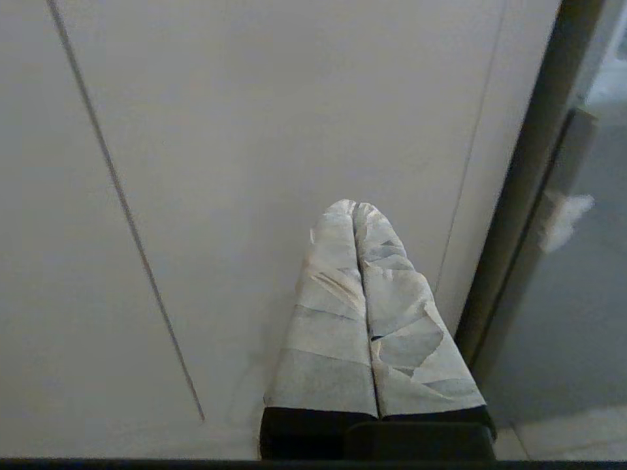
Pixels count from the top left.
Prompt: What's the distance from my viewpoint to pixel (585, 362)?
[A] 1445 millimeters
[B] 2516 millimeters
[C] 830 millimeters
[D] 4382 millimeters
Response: C

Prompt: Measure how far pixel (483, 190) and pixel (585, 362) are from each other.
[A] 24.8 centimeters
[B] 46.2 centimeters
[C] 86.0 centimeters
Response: B

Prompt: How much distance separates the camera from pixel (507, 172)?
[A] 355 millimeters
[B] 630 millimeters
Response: B

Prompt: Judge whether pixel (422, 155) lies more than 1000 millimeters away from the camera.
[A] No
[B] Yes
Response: A

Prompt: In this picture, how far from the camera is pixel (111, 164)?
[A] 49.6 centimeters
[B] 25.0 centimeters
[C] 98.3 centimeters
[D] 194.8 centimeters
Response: A

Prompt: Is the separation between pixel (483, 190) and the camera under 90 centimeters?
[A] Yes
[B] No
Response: A

